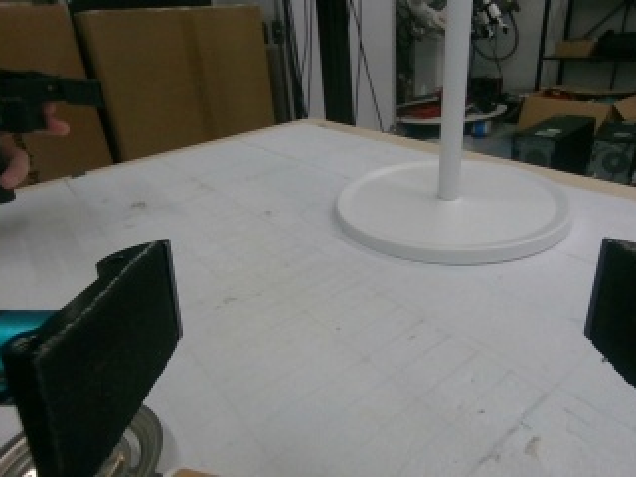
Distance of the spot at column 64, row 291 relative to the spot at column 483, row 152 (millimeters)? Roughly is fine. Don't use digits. two thousand five hundred eighty-one millimetres
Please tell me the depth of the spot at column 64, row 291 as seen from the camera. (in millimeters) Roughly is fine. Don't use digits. three hundred thirty-three millimetres
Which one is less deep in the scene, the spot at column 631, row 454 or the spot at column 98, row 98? the spot at column 631, row 454
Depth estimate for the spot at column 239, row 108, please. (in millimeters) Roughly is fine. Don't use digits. two thousand sixty-two millimetres
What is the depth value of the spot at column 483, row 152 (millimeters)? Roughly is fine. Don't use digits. two thousand five hundred fifty-four millimetres
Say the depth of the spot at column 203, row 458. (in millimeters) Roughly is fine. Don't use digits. one hundred ninety-one millimetres
